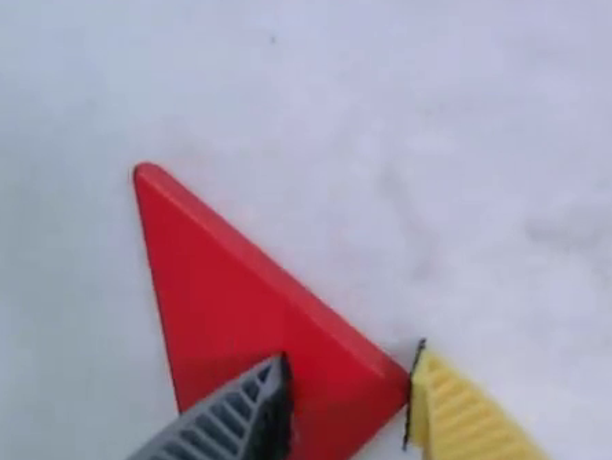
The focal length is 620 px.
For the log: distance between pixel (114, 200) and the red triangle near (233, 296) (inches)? Just about 1.3 in.
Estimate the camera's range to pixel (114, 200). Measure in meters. 0.129 m.
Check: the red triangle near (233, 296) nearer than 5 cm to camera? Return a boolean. false
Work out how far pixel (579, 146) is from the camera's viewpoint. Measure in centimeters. Pixel (579, 146) sits about 10.4 cm away.
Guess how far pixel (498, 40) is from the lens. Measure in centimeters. Around 10.4 cm.
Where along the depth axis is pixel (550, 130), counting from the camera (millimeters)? Depth: 105 mm.
